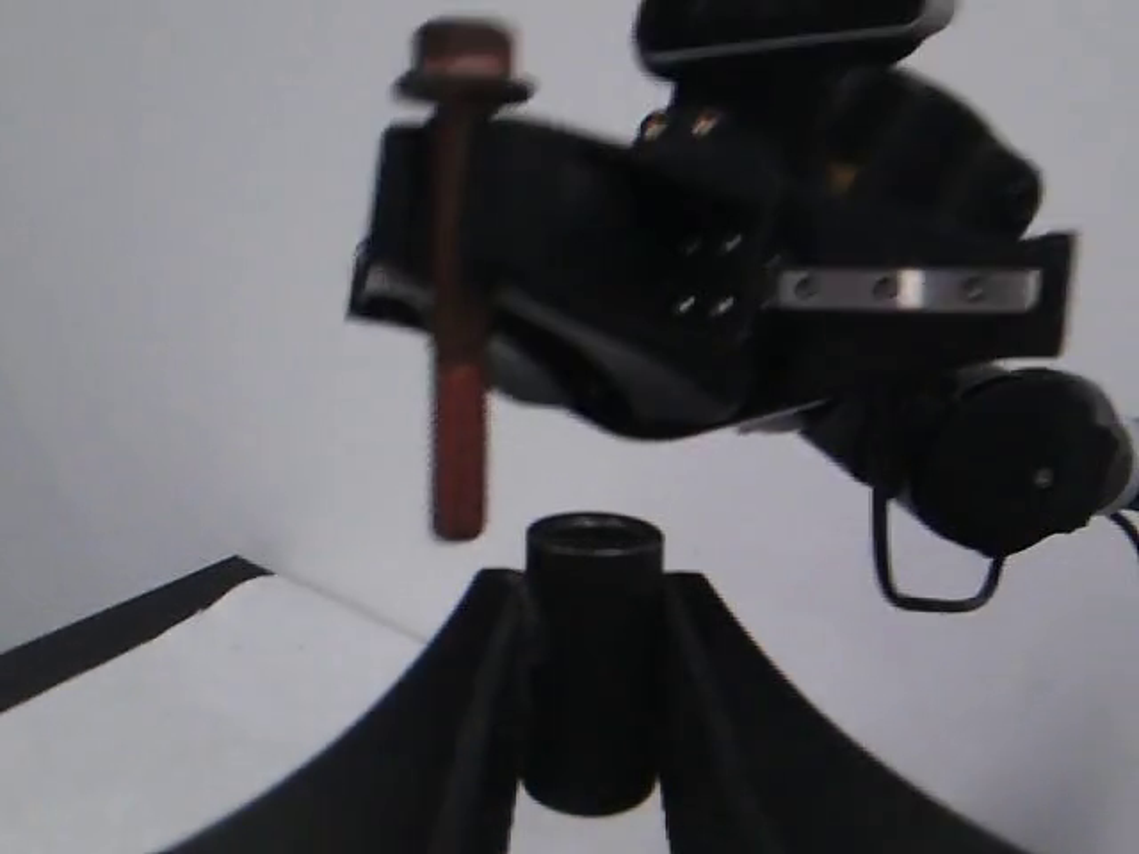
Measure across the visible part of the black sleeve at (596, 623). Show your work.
True size ≈ 3.5 cm
Endpoints: (595, 815), (597, 513)
Apparent size = sqrt((597 - 595)^2 + (815 - 513)^2) = 302 px
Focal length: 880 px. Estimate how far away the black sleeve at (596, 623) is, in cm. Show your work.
Distance = focal length * true size / apparent size = 880 * 3.5 / 302 = 10.2 cm
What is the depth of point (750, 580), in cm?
70.5
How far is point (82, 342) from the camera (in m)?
0.869
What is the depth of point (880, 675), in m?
0.688
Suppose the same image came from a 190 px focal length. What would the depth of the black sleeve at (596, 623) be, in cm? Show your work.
Distance = focal length * true size / apparent size = 190 * 3.5 / 302 = 2.2 cm
